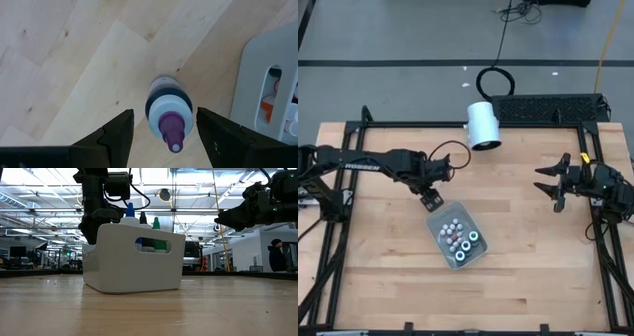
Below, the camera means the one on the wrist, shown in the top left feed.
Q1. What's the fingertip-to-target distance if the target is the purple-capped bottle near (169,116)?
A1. The purple-capped bottle near (169,116) is 0.7 in away.

